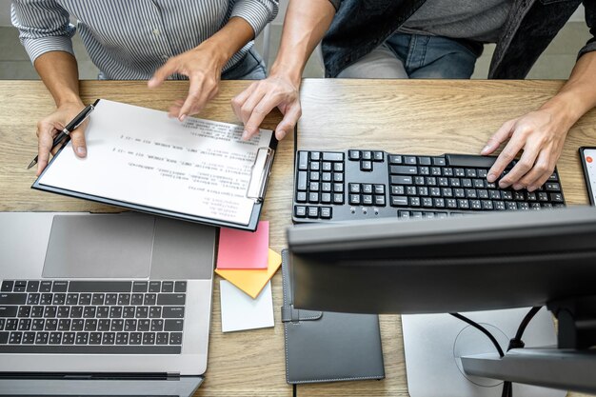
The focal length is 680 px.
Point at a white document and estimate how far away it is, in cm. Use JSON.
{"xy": [163, 162], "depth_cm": 99.9}
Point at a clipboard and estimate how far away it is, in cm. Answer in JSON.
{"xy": [252, 193], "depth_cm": 98.0}
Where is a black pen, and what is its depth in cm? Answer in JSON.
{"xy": [69, 129], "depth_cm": 100.5}
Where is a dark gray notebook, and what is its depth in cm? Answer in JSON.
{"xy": [328, 342], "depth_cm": 93.4}
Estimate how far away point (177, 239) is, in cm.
98.8
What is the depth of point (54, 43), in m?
1.12
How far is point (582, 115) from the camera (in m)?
1.09
